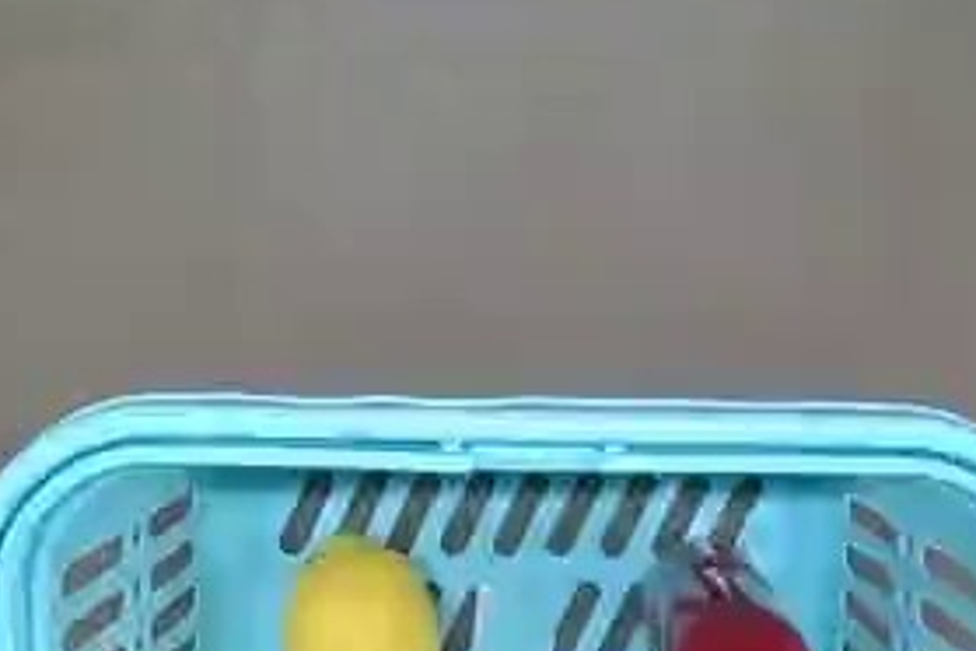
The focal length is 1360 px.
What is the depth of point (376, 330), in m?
0.54
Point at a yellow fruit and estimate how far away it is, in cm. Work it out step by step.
Location: (362, 614)
Opposite edges: (285, 647), (435, 647)
Apparent size = 435 - 285 = 150 px
Physical size ~ 5.6 cm
Depth = focal length * physical size / apparent size = 1360 * 5.6 / 150 = 50.8 cm
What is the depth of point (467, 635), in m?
0.56
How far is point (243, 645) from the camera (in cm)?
55.9
